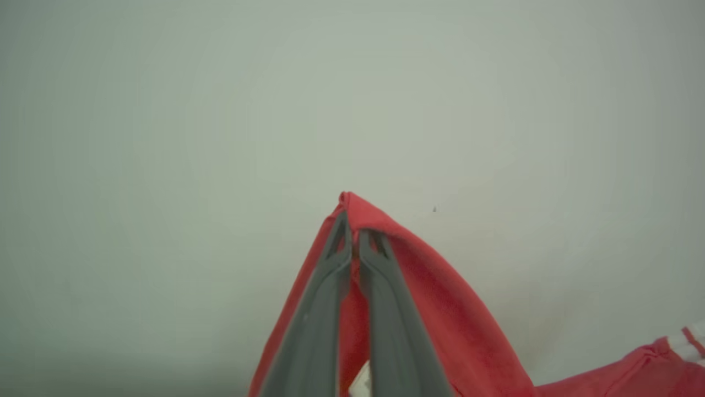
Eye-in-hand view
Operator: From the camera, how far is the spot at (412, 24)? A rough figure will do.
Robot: About 30 cm.
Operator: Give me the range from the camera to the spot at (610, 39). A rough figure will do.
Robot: About 29 cm.
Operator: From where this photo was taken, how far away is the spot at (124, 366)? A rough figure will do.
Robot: About 32 cm.
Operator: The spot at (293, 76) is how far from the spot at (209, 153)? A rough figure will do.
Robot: About 11 cm.
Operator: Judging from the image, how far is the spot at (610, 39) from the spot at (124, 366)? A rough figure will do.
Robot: About 71 cm.
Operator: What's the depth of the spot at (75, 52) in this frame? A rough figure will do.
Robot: About 23 cm.
